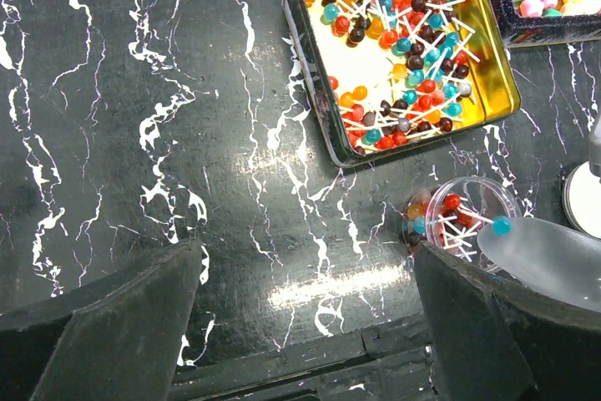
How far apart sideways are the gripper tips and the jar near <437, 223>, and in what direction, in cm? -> 11.0 centimetres to the right.
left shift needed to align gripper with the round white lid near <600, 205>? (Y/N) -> N.
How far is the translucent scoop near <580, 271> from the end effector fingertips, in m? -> 0.217 metres.
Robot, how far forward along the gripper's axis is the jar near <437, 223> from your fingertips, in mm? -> 102 millimetres.
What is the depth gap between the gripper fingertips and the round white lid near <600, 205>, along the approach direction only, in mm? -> 164 millimetres.
